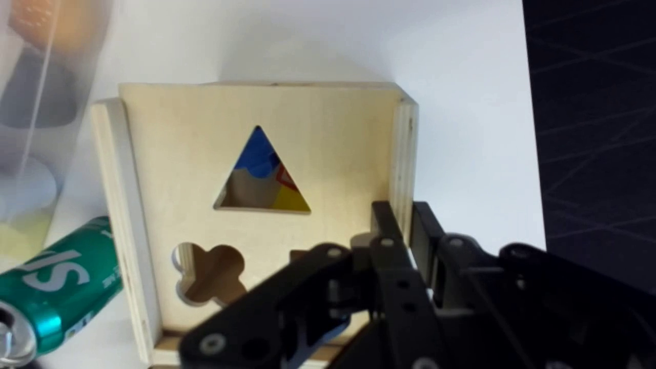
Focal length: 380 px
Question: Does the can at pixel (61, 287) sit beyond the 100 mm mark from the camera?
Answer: yes

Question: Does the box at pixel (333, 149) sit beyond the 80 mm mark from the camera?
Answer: yes

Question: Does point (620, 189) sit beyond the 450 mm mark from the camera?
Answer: yes

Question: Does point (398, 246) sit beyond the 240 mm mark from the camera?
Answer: no

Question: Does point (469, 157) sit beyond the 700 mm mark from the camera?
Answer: no

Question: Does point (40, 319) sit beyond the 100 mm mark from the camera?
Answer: yes

